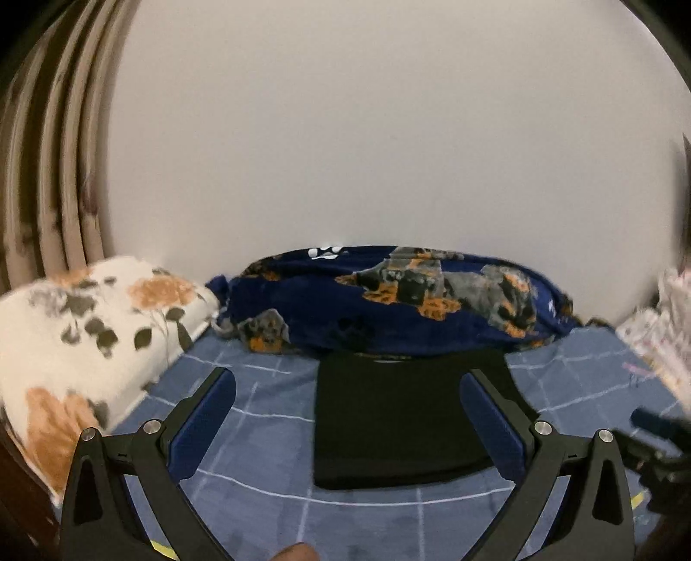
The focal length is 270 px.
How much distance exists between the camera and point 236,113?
477mm

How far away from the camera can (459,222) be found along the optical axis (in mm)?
544

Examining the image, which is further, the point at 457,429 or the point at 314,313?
the point at 314,313

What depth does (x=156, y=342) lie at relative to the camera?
382 millimetres

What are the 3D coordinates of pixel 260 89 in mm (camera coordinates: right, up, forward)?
(-196, 464, 456)

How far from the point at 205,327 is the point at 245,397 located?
227 mm

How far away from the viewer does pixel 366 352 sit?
439 mm

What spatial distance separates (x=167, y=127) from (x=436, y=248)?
754 millimetres

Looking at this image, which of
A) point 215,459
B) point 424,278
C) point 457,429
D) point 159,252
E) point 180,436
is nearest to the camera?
point 180,436

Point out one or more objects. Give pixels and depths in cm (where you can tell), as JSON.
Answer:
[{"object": "white floral pillow", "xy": [86, 336]}, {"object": "blue checked bed sheet", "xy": [259, 431], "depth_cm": 30.1}]

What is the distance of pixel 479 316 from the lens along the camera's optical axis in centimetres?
42.9

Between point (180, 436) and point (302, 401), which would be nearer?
point (180, 436)

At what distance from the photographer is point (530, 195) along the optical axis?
0.502m

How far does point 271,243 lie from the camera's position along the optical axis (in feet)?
1.926

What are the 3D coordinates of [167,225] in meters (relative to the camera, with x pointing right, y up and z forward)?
(-0.475, 0.176, 0.577)

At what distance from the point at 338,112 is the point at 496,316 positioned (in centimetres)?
52.2

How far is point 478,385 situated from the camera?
8.9 centimetres

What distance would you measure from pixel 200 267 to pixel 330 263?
355 millimetres
